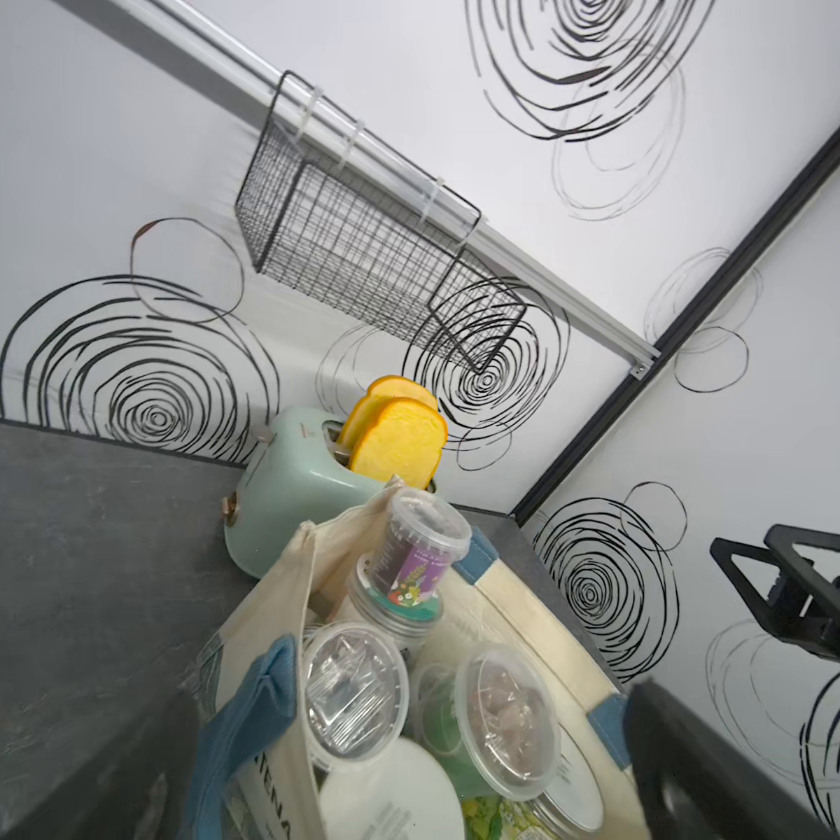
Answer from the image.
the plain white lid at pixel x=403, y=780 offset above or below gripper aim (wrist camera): 8 in down.
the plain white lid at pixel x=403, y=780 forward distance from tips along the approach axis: 4 in.
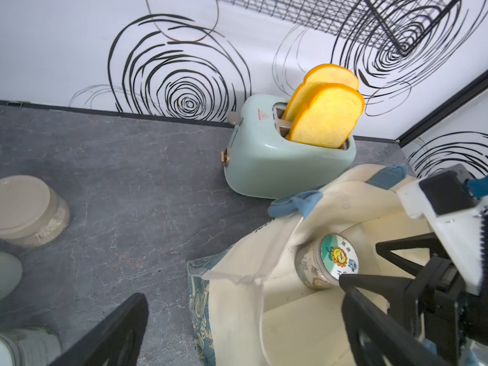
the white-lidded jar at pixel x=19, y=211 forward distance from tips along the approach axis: 6 in.
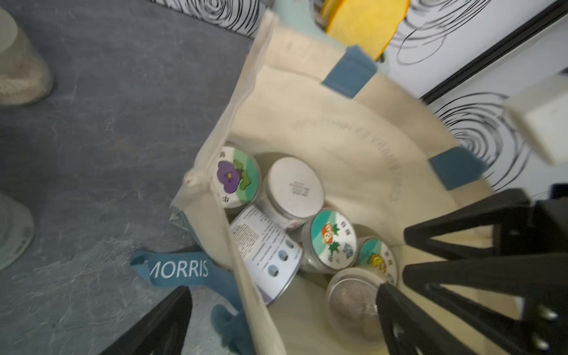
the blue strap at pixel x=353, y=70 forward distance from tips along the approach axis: 5 in.
